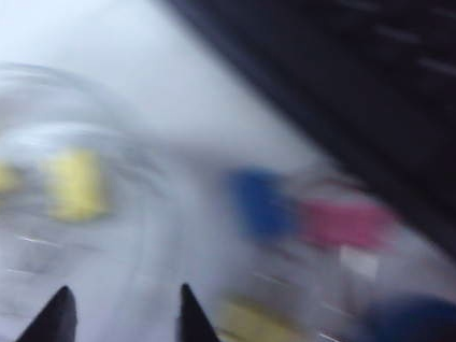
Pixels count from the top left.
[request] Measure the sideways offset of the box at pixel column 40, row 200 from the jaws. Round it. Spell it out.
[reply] Left: five centimetres
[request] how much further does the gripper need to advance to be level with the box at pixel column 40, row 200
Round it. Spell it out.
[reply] Eight centimetres
